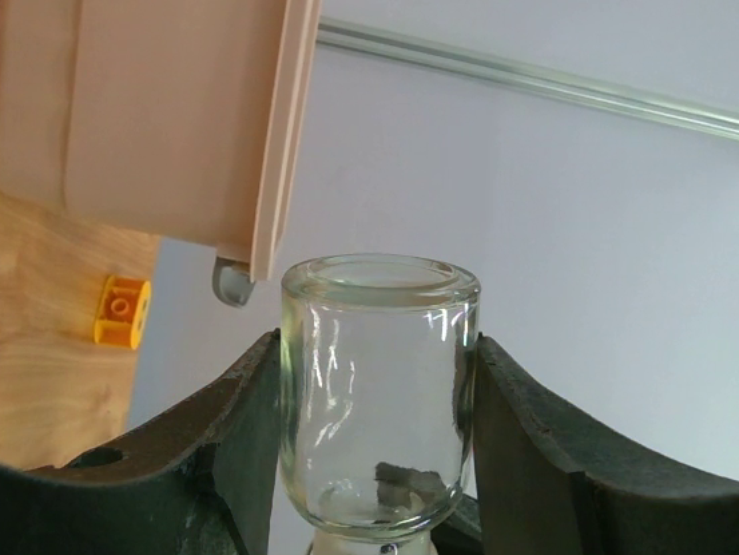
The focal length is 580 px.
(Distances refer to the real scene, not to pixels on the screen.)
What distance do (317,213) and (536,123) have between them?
34.7 centimetres

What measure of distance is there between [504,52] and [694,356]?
1.705 feet

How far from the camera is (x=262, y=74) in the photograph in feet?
0.87

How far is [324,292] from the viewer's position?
0.12 meters

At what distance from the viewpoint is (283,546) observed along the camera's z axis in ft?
2.35

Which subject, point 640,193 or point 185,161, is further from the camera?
point 640,193

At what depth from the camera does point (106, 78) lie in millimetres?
270

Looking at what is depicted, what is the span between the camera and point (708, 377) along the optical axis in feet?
2.72

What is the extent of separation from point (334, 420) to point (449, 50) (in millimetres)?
780

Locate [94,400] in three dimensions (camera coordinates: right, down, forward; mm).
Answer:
(-249, 111, 526)

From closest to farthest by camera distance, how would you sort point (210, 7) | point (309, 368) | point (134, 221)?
point (309, 368)
point (210, 7)
point (134, 221)

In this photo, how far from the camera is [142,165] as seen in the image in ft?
0.90

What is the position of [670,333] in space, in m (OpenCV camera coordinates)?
(0.439, 0.082, 0.827)

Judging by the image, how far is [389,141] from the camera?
2.620ft

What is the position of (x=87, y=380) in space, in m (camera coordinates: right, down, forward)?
(-0.240, 0.088, 0.495)

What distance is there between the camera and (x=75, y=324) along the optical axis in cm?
44.9

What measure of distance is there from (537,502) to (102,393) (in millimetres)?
543

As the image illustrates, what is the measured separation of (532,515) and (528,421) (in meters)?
0.01

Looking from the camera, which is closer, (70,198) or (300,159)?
(70,198)

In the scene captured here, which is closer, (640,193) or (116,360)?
(116,360)

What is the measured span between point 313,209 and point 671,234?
529 millimetres

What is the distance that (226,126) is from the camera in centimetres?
27.1

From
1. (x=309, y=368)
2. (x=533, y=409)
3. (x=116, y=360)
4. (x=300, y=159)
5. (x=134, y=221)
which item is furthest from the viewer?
(x=300, y=159)
